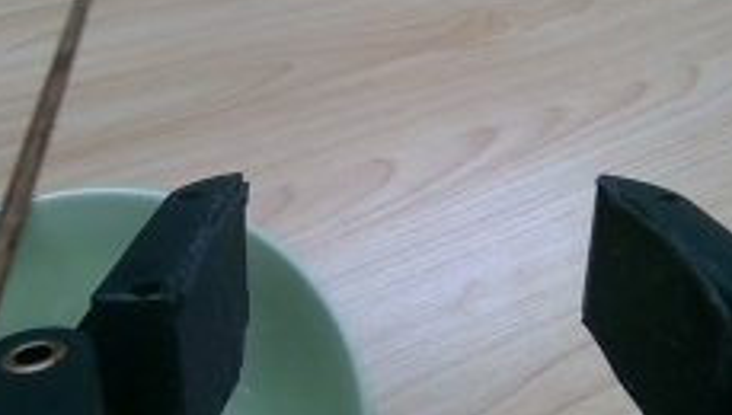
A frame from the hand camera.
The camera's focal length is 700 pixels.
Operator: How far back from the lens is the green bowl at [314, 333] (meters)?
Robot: Roughly 0.164 m
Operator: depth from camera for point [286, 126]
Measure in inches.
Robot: Roughly 11.0 in
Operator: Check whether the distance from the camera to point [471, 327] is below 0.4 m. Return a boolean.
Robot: True
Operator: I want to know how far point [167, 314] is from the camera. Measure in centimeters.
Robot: Roughly 7.2 cm
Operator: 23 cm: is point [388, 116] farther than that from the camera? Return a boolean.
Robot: True
